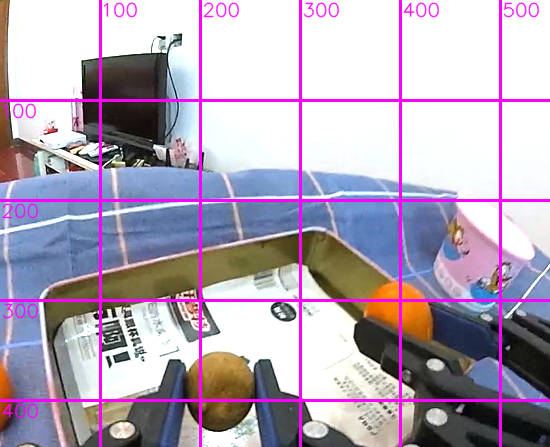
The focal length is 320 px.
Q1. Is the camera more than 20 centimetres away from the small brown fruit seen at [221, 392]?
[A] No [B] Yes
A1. [A]

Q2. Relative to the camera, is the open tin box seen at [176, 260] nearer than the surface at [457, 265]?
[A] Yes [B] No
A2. [A]

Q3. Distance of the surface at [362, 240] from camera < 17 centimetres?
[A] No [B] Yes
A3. [A]

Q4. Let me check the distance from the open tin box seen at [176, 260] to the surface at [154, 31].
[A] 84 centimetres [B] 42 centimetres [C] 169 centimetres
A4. [C]

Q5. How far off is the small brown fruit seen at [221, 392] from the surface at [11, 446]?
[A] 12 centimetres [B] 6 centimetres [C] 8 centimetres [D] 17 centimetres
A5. [A]

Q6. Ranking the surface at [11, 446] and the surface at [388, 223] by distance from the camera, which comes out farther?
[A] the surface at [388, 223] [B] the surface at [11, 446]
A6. [A]

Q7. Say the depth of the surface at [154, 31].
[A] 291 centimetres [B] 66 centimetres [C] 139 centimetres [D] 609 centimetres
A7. [C]

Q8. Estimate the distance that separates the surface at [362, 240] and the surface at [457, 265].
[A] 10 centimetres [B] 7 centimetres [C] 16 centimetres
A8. [A]

